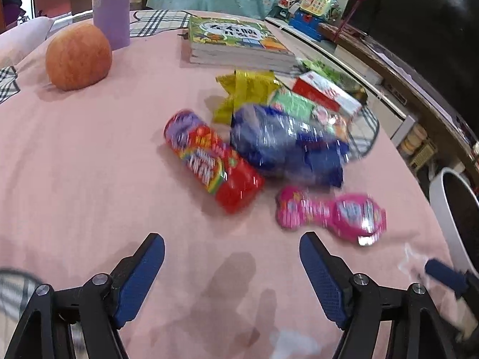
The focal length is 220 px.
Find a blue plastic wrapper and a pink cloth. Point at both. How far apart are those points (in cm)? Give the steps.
Blue plastic wrapper: pixel (281, 144), depth ≈ 15.0 cm
Pink cloth: pixel (64, 180), depth ≈ 14.3 cm
Gap across the image ≈ 17.1 cm
Depth gap = 15.0 - 14.3 = 0.7 cm
Distance = √(gap across the image² + depth gap²) = √(17.1² + 0.7²) = 17.1 cm
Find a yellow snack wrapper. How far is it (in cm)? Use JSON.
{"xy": [243, 86], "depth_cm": 19.1}
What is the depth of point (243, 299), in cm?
12.3
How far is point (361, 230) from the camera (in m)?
0.153
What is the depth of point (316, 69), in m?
0.288
